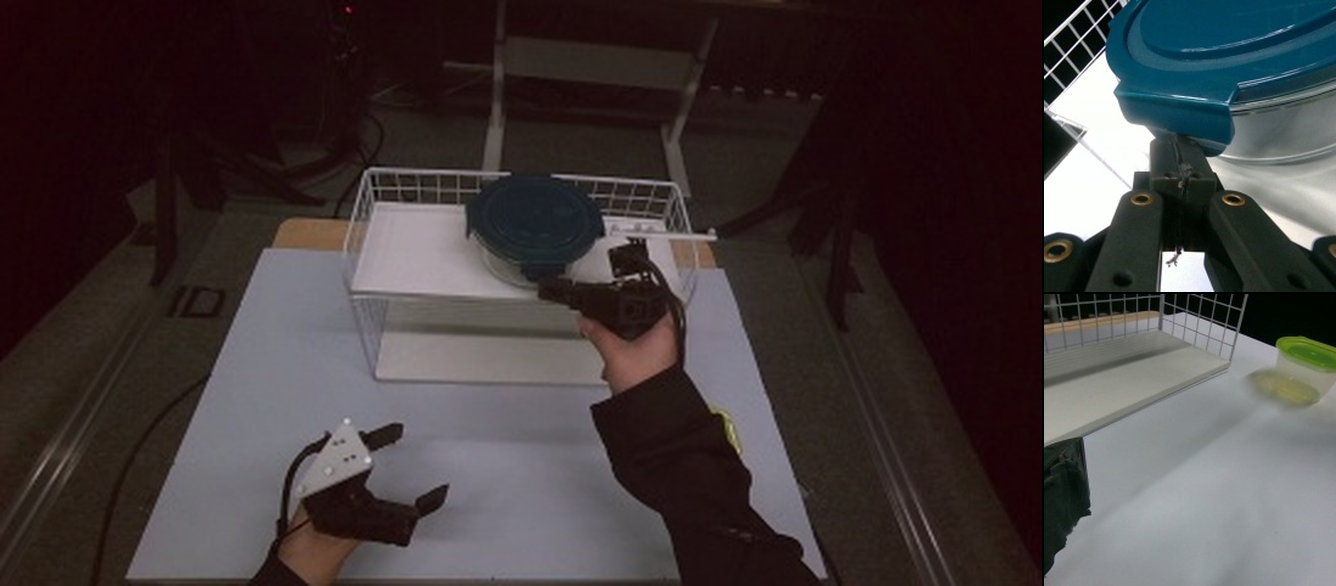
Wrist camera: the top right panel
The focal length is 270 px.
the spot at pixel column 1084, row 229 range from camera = 40.0 centimeters
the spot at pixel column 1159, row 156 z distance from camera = 9.0 centimeters
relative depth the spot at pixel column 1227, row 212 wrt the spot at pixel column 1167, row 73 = -3.6 centimeters
